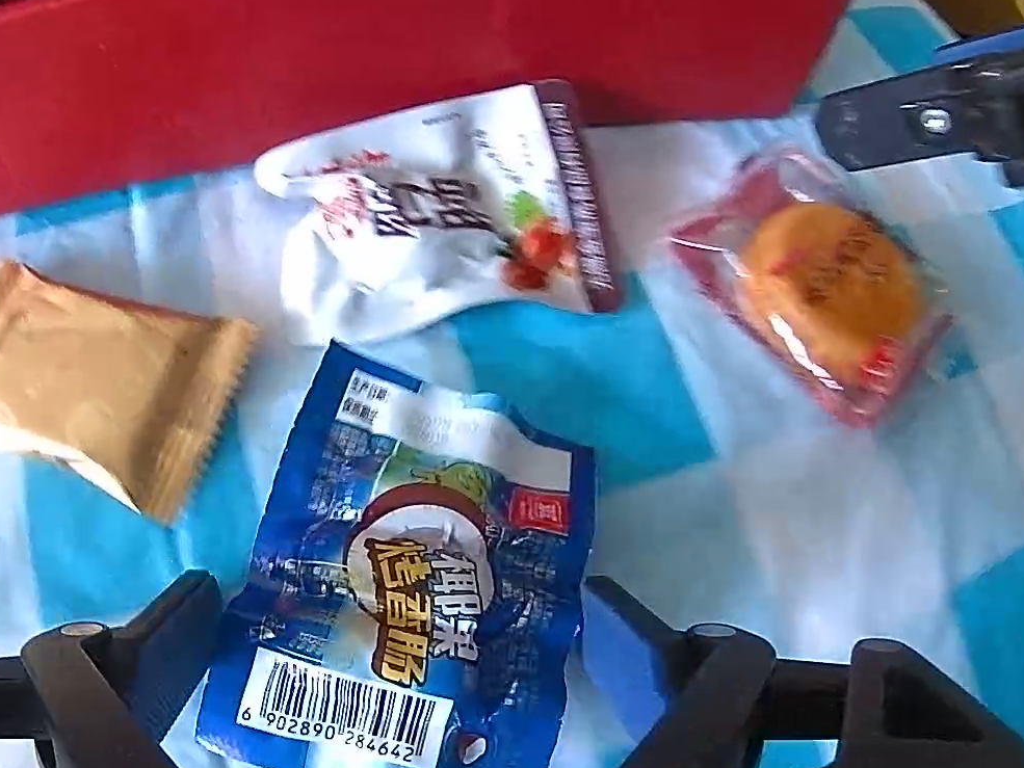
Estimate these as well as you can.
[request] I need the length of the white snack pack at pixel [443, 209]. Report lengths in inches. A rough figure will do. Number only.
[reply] 3
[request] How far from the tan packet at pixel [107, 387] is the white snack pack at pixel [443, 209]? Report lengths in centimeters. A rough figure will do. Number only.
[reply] 9
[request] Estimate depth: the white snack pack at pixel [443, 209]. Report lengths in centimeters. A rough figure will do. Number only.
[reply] 19
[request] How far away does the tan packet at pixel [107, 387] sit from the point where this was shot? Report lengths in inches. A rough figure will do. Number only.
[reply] 7
